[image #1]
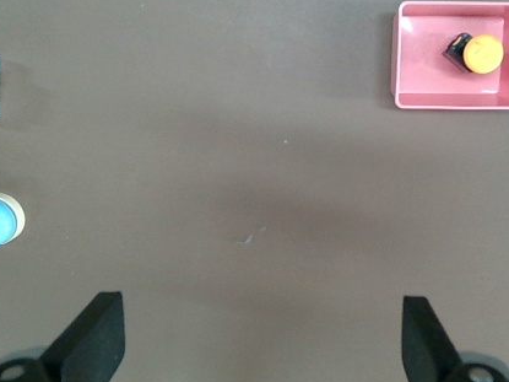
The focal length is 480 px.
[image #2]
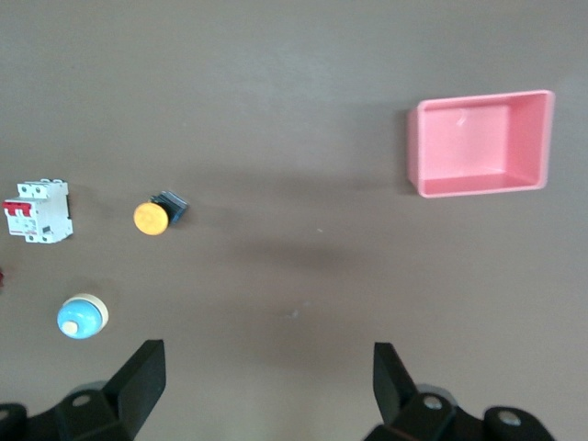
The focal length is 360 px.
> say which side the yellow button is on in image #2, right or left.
Left.
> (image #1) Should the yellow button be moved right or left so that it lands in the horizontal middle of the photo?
Left.
